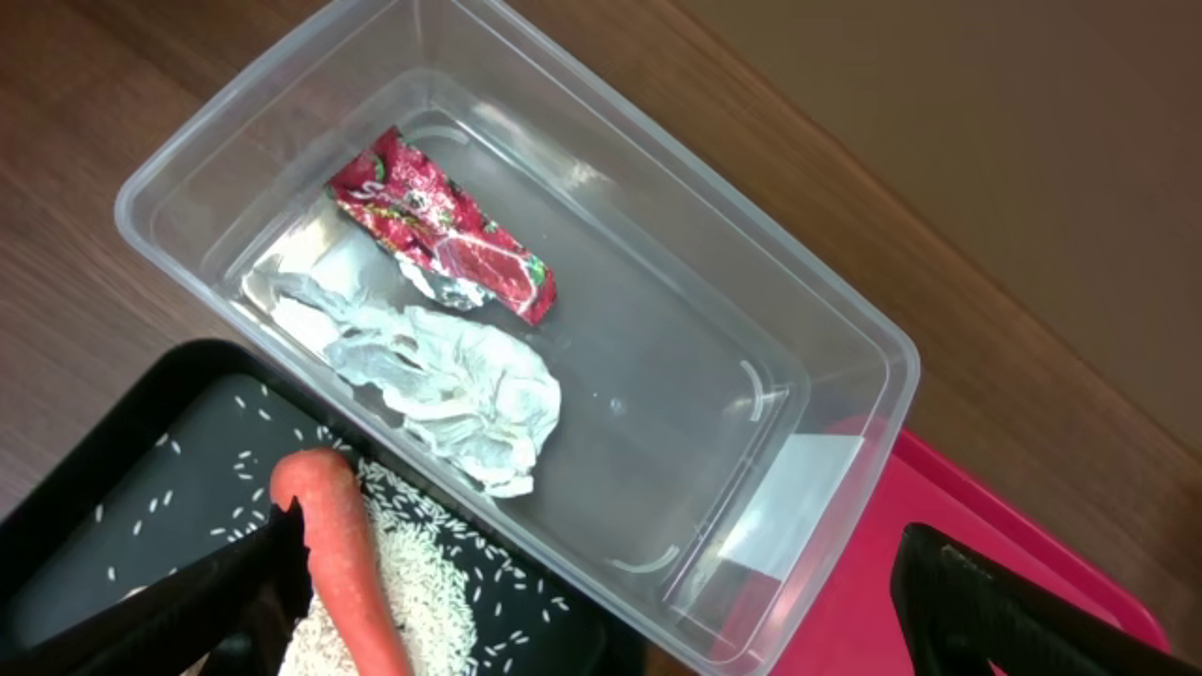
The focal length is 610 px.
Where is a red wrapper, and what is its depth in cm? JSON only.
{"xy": [395, 190], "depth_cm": 34.4}
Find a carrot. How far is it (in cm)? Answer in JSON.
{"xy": [314, 479], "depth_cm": 28.3}
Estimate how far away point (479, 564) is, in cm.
32.3
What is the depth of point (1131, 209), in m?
0.390
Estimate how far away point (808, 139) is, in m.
0.444
